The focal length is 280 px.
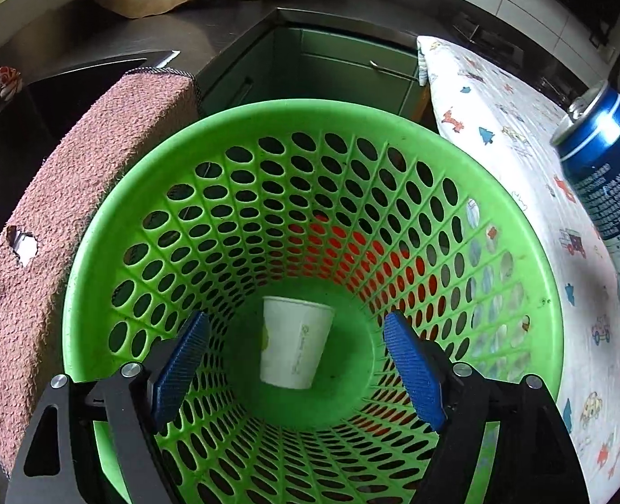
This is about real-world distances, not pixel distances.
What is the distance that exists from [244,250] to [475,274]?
0.662 feet

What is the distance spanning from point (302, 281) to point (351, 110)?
21.9cm

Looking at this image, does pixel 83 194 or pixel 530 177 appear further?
pixel 530 177

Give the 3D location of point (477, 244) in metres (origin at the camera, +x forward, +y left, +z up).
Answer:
(0.179, -0.125, 0.005)

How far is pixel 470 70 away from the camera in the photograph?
1.025ft

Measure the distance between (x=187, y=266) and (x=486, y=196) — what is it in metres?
0.22

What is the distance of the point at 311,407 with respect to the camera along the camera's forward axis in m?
0.28

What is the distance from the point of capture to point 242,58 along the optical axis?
0.33 m

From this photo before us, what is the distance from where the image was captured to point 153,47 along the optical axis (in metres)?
0.26

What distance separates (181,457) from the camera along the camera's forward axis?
10.9cm

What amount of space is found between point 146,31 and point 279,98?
0.36 metres

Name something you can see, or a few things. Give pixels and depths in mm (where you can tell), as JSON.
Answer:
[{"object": "pink towel", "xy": [48, 219]}, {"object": "white paper cup", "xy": [294, 342]}, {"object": "green perforated basket", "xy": [532, 265], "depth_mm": 137}]

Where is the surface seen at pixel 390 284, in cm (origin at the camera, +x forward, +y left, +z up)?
(28.7, -8.6, -3.6)

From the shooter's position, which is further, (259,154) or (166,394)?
(259,154)

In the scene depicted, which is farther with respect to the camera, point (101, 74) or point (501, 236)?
point (101, 74)

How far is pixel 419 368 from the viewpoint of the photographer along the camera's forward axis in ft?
0.27

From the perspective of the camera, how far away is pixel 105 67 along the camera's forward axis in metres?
0.24

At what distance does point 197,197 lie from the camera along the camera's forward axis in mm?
166
